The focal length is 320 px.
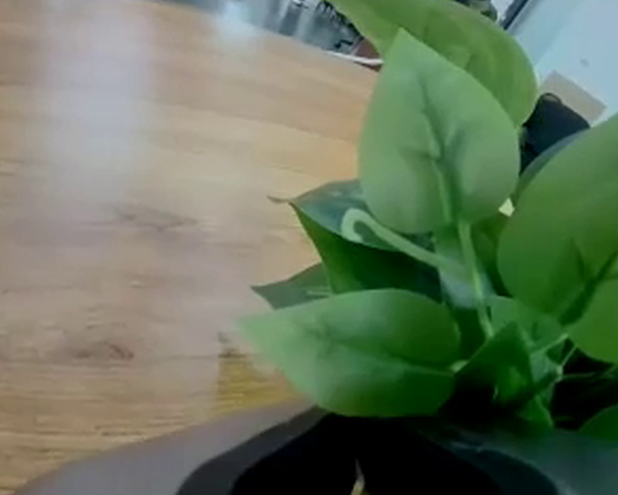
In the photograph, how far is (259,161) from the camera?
33.0 cm

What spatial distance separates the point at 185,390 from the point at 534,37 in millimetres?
4095

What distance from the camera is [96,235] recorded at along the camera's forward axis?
21.0 centimetres

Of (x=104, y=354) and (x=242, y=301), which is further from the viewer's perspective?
(x=242, y=301)

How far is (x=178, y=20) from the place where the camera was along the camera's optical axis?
527mm

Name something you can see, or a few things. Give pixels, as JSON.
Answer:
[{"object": "plant", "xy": [523, 227]}]

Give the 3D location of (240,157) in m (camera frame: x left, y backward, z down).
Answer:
(0.072, -0.322, -0.092)

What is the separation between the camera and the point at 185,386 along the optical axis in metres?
0.171

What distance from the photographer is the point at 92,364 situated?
0.159 meters

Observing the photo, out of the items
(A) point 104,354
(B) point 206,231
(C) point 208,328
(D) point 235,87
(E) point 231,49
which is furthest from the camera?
(E) point 231,49

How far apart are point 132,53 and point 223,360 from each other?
1.428 feet

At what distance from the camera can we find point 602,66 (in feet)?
5.638

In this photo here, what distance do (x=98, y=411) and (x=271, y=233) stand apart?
6.97 inches

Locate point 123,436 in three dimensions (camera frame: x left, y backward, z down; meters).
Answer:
(0.096, -0.142, 0.096)

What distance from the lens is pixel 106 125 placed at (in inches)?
11.03

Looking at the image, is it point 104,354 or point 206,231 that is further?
point 206,231

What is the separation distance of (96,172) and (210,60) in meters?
0.315

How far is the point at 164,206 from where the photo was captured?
24.8 centimetres
